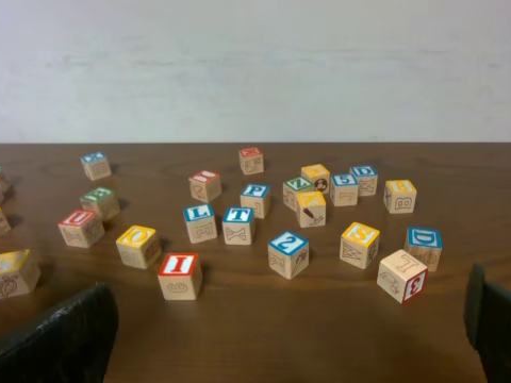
[INFO] the yellow-faced cube @ [11, 275] L-R distance from jaws: Left: 25.2 cm.
[INFO] end effector advance needed to reach the yellow-faced cube @ [11, 275]: 17.6 cm.
